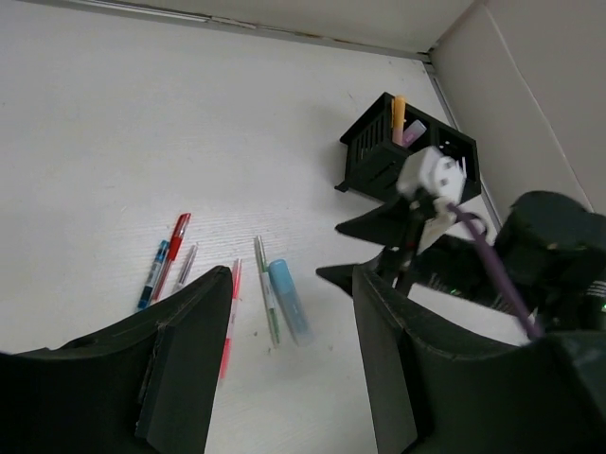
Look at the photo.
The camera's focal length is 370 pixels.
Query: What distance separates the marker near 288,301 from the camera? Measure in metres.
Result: 0.487 m
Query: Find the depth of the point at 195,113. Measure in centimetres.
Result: 53.4 cm
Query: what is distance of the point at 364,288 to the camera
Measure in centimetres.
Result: 12.1 cm
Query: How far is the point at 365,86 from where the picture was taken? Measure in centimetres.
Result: 73.3 cm
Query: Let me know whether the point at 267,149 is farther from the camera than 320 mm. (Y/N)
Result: Y
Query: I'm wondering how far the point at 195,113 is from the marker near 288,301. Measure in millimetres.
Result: 299 mm
